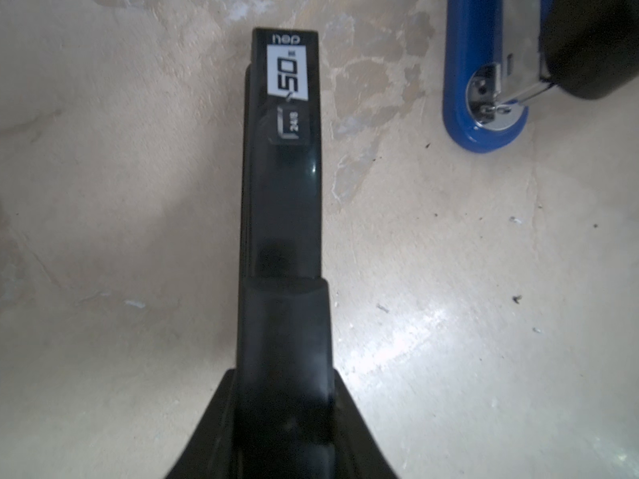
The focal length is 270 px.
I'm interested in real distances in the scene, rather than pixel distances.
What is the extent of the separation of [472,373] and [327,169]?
121mm

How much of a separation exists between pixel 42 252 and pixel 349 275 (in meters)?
0.144

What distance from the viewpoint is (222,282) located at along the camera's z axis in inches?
4.82

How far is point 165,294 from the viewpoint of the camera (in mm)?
118

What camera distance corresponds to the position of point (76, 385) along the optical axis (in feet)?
0.367

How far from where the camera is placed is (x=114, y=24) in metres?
0.106

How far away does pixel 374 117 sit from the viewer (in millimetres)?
132

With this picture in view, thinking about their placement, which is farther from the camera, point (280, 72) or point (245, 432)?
point (280, 72)

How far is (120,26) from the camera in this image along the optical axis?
0.107 m

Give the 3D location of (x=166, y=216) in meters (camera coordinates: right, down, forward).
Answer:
(-0.071, -0.010, 0.116)

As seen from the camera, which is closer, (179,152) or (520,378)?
(179,152)

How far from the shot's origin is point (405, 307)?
0.463 ft

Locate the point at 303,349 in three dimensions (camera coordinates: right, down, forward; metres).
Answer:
(-0.005, 0.026, 0.070)

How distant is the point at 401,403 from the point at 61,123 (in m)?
0.204

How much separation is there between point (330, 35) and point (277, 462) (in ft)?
0.503

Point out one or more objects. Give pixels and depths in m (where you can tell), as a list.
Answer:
- black stapler [282, 186]
- blue stapler [463, 116]: 0.133 m

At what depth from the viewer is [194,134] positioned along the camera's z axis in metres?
0.116

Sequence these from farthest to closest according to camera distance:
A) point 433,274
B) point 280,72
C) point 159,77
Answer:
point 433,274
point 159,77
point 280,72
